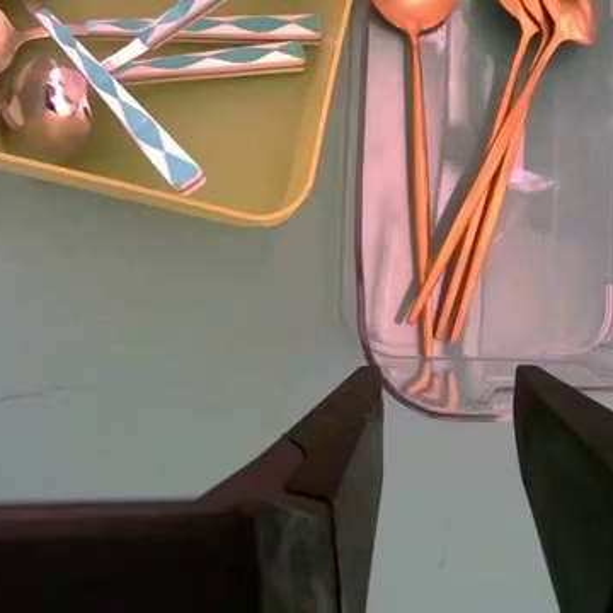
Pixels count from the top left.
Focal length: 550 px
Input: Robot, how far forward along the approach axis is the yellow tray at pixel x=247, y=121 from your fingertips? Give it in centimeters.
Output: 16.8
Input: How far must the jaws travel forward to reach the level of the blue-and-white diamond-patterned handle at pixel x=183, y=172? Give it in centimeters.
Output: 10.1
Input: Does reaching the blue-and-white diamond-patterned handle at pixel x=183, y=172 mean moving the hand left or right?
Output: left
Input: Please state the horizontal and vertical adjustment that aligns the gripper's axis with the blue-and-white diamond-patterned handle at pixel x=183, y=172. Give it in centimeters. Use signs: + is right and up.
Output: [-8.4, 3.2]
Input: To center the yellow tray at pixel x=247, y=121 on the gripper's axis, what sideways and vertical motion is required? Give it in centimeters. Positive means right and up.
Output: [-7.6, 4.6]
